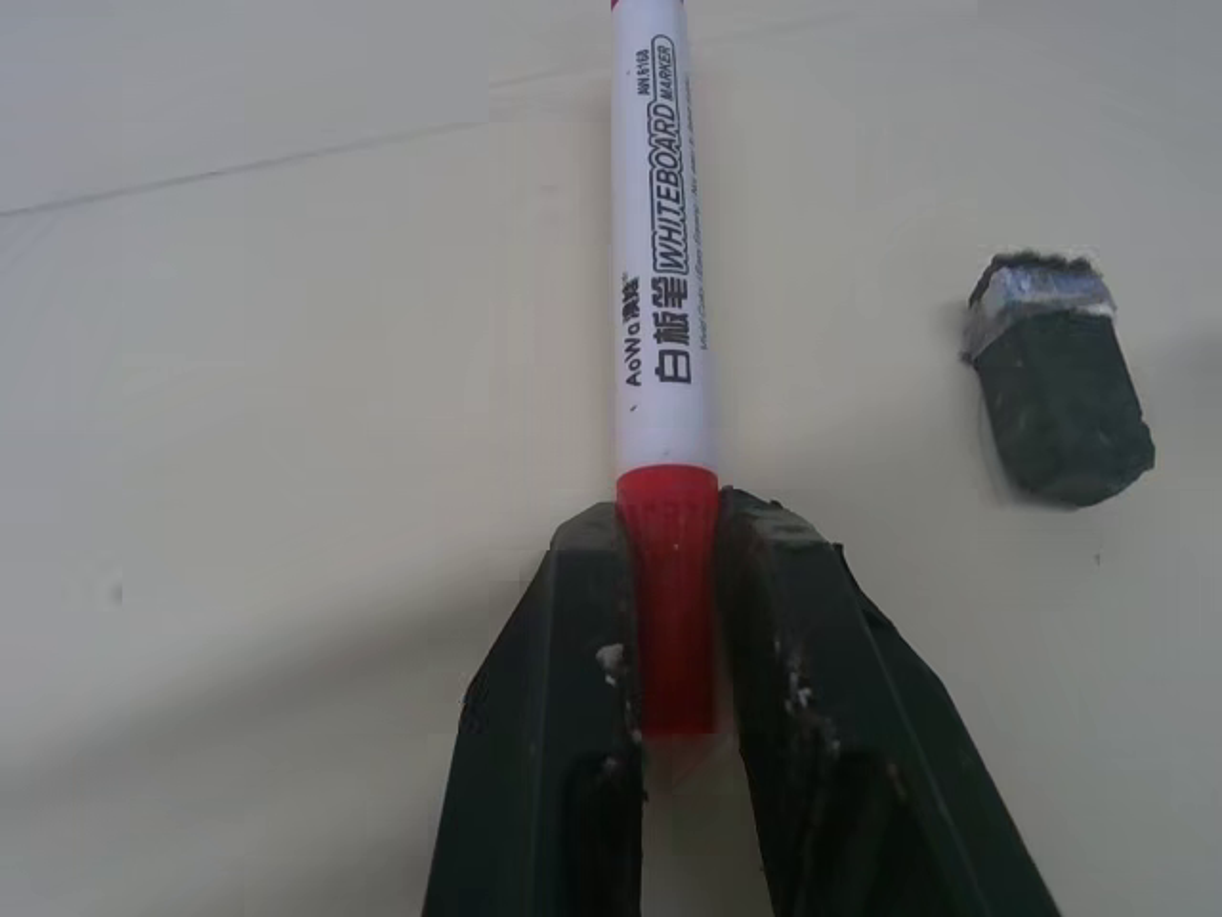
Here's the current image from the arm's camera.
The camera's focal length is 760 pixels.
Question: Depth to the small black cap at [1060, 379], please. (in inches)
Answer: It's 4.2 in away.

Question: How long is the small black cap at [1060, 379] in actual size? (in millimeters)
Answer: around 39 mm

